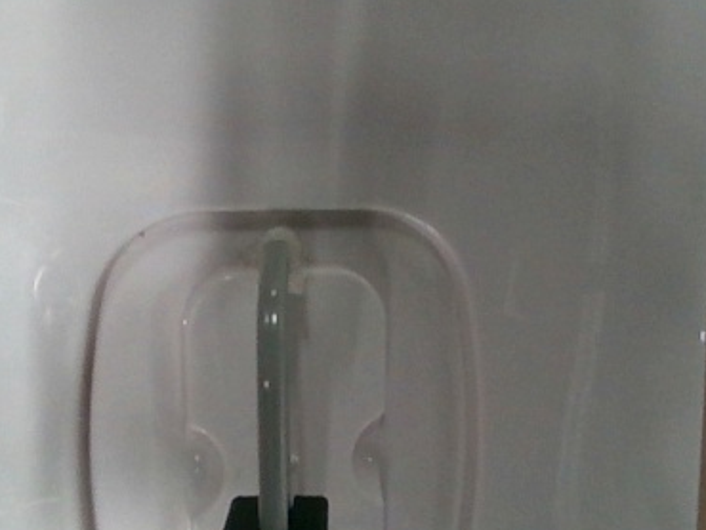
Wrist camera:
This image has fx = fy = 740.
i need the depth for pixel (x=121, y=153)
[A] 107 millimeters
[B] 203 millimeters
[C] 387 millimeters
[B]
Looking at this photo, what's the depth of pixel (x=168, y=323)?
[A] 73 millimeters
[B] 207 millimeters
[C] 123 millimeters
[B]
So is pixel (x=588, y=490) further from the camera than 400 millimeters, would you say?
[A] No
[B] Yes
[A]
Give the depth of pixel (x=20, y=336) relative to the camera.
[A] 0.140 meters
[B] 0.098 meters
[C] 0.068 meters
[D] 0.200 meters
[D]
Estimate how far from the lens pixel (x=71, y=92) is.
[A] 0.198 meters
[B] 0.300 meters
[A]
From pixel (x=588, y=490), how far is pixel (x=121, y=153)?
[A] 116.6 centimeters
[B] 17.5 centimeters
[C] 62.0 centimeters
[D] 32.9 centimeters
[B]
